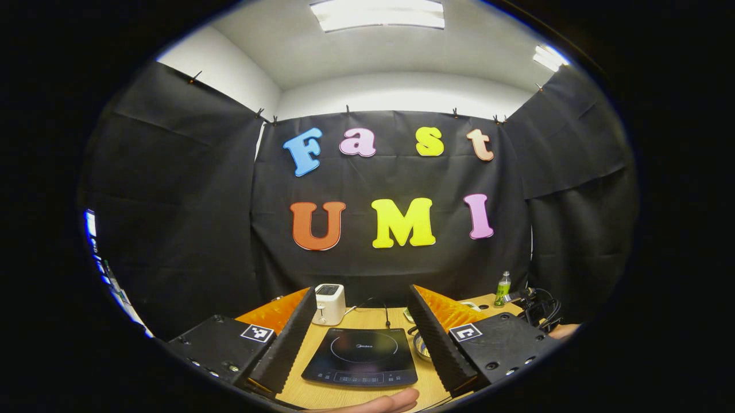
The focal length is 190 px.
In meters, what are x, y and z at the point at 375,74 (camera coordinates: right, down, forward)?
(0.142, -2.230, 1.994)

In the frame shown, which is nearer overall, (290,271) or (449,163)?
(290,271)

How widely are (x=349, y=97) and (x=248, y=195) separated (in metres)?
1.849

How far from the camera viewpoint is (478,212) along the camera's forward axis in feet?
3.065

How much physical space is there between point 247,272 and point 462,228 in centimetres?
122.9

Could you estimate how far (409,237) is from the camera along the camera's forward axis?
3.145 ft

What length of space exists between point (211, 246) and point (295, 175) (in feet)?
2.199

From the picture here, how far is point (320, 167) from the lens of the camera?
1062 mm

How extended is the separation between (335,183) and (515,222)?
1.141 m

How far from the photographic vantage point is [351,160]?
1.081 m

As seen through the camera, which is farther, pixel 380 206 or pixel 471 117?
pixel 471 117

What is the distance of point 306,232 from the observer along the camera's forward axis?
93.9 centimetres

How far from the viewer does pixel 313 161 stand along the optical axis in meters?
1.070

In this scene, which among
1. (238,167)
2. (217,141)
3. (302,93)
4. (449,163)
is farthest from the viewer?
(302,93)

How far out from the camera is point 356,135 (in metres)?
1.146

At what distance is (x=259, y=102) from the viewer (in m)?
1.719

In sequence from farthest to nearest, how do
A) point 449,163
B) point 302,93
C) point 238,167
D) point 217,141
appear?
point 302,93 > point 449,163 > point 238,167 > point 217,141

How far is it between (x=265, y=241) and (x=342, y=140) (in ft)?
2.790

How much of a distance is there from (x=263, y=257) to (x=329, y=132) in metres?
0.994

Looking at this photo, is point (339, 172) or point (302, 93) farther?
point (302, 93)

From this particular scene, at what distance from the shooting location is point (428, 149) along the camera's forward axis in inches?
43.19

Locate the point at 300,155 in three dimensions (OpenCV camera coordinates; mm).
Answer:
(-421, -394, 1081)

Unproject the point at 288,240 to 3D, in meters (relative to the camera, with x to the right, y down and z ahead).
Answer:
(-0.421, 0.194, 0.922)
